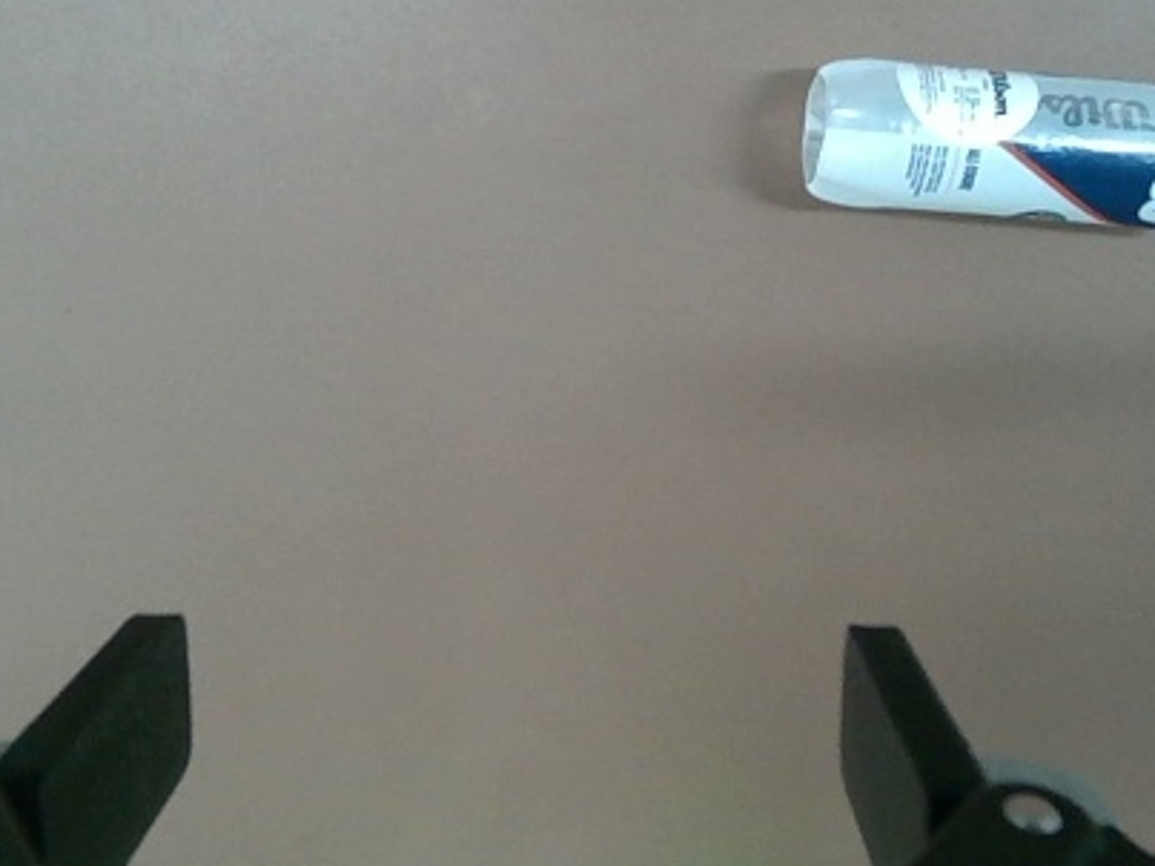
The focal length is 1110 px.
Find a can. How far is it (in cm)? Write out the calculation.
Location: (918, 139)
Opposite edges: (1027, 217), (1038, 74)
Span in the image = √((1038 - 1027)² + (217 - 74)²) = 143 px
Real span ≈ 7.1 cm
Distance = focal length × real span / span in the image = 1110 × 7.1 / 143 = 55.1 cm
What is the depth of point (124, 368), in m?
0.644
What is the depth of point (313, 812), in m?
0.690
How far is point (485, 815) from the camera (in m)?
0.687
